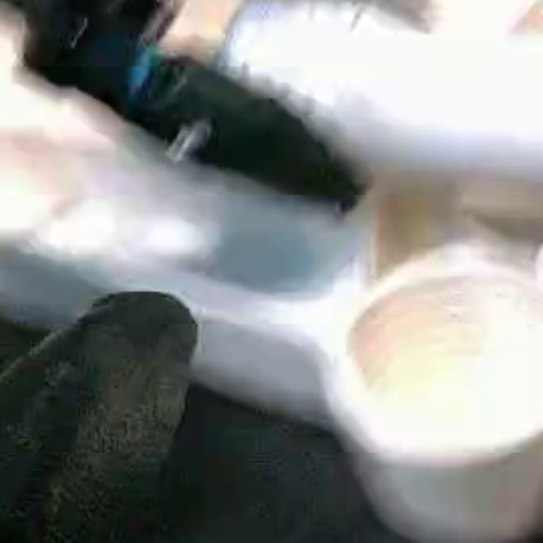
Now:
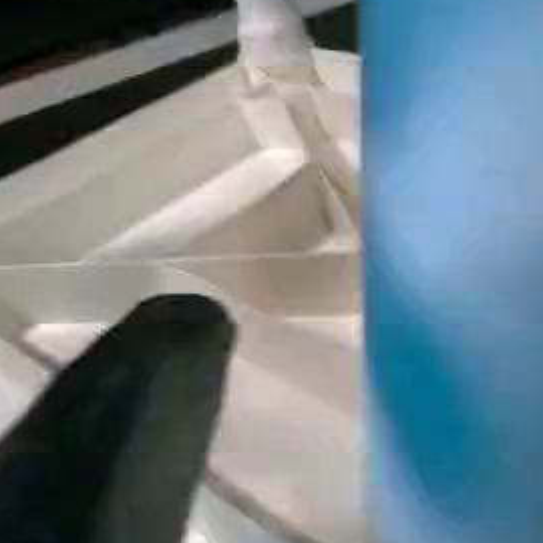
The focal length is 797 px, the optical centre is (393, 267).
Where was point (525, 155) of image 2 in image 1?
out of view
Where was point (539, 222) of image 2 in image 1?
out of view
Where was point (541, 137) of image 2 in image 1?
out of view
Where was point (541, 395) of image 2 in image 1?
out of view
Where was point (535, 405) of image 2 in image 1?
out of view
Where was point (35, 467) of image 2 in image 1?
on the gripper
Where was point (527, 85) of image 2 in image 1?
out of view
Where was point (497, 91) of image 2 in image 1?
out of view
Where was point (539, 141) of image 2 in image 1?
out of view
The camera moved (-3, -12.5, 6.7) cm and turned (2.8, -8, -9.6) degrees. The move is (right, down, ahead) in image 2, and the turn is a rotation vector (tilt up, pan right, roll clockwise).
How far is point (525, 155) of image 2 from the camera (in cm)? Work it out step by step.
In image 1: out of view, so can't triangulate
Depth: about 5.8 cm
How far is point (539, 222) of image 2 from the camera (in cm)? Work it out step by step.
In image 1: out of view, so can't triangulate
Depth: about 5.9 cm
